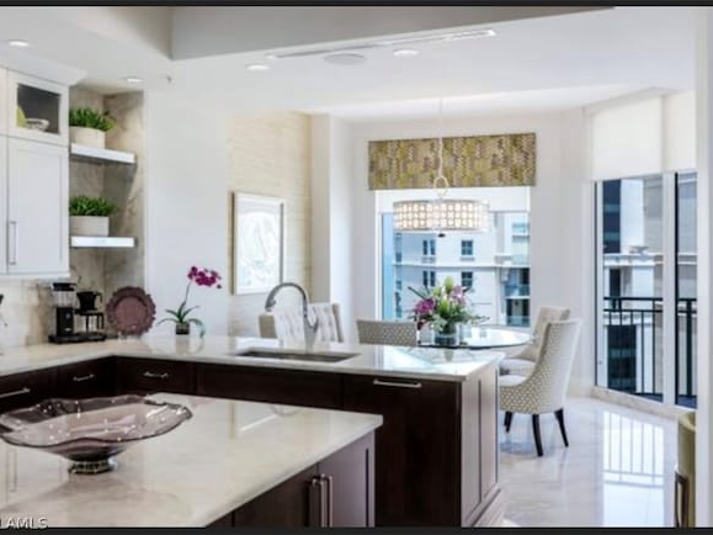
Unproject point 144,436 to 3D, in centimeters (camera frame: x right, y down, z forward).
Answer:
(-52, 41, 175)

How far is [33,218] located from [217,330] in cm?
196

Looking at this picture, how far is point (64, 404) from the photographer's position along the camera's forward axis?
2.03 metres

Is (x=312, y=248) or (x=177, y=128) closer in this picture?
(x=177, y=128)

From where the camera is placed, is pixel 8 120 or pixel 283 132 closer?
pixel 8 120

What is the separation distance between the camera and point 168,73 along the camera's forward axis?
4.45 metres

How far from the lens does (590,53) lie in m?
3.96

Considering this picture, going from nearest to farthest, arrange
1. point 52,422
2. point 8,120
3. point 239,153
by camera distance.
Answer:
point 52,422 → point 8,120 → point 239,153

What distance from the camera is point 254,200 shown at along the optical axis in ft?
22.0

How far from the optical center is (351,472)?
7.38 ft

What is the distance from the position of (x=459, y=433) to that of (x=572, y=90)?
4260 mm

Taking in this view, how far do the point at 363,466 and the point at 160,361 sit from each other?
2.03 meters

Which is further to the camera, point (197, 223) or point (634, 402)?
point (634, 402)

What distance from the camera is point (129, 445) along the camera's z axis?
1748mm

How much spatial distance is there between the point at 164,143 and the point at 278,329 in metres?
1.74

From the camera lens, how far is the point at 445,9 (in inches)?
138

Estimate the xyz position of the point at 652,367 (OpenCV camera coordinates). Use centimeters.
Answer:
(286, 97, 697)

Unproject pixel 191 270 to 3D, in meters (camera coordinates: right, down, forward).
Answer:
(-1.23, 0.02, 5.33)

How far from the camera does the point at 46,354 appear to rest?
400 centimetres

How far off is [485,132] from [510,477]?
13.5 ft

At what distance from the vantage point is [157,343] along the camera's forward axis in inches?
176

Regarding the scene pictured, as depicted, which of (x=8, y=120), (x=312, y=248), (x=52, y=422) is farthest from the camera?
(x=312, y=248)

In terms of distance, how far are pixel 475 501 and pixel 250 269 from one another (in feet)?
12.2
